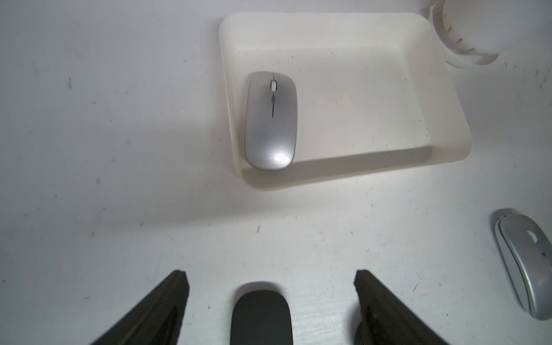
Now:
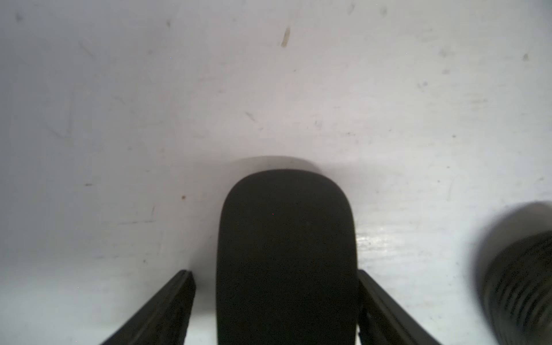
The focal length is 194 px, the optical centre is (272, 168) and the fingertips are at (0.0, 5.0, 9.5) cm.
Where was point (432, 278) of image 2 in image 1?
[332, 342]
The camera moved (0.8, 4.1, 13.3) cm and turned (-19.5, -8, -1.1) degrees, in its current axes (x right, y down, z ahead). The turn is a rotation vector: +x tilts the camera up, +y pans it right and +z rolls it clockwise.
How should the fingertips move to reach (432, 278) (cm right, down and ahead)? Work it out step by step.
Match in image 1: (332, 342)
Lens distortion: small
Without the rotation = (332, 342) rotated by (19.5, 8, 1.1) degrees = (345, 254)
Shift in x = 345 - 432 = -87 px
Pixels from centre = 345 - 272 = 73 px
Depth = (focal length * move right - pixels from centre * move ahead) / shift = (194 * 0.8 - 73 * 13.3) / (-87) = (155.2 - 970.9) / (-87) = -815.7 / (-87) = 9.4 cm
Right of the camera ~ 7.8 cm
Down from the camera ~ 5.0 cm
Offset = (right, down, depth) - fingertips = (7.8, 5.0, 9.4) - (0.0, 5.0, 9.5) = (7.8, 0.0, -0.1) cm
Between the fingers? no
